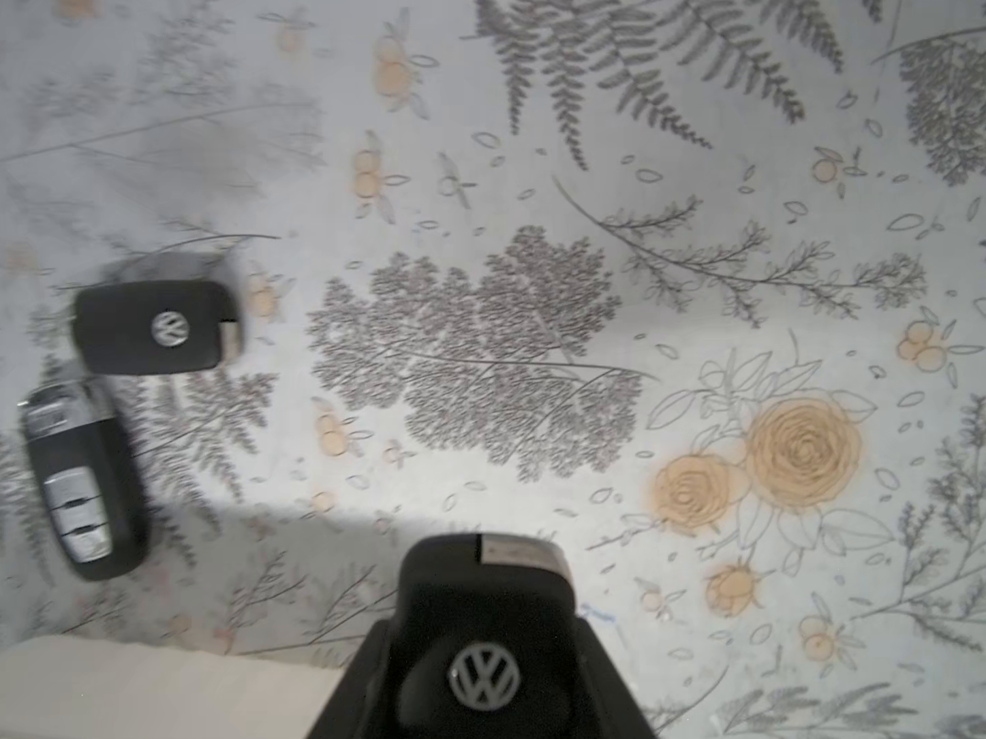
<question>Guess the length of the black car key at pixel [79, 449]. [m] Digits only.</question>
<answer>0.078</answer>
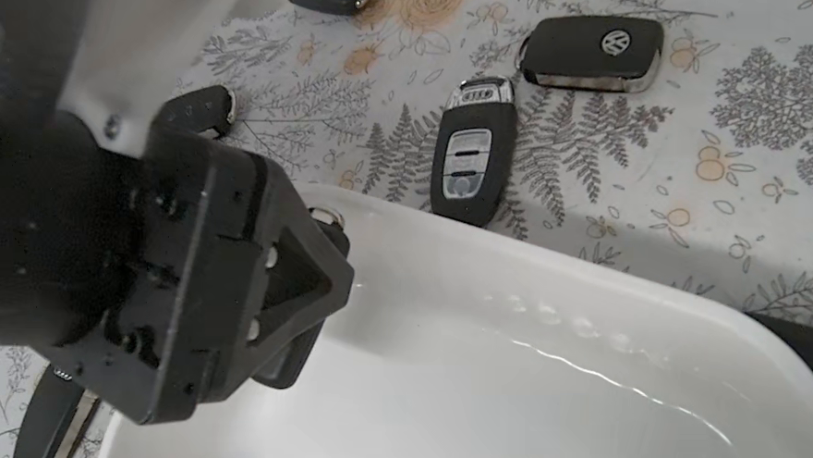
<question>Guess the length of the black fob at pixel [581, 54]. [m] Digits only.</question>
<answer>0.066</answer>
